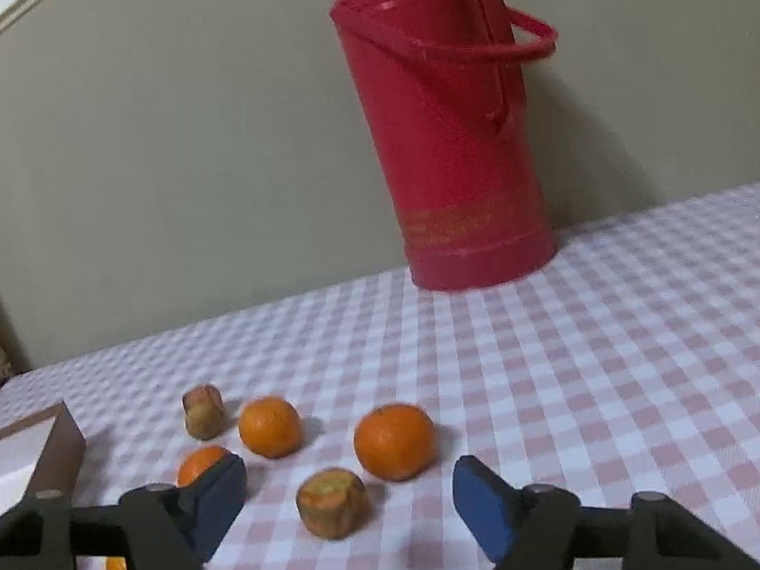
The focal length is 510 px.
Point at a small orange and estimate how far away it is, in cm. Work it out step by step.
Location: (272, 428)
Edge pixels: (240, 435), (301, 420)
Size in pixels = sqrt((301 - 240)^2 + (435 - 420)^2) = 63 px
True size: about 3.8 cm
Distance = focal length * true size / size in pixels = 510 * 3.8 / 63 = 30.8 cm
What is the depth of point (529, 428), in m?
0.254
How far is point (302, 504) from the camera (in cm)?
22.5
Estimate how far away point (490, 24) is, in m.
0.328
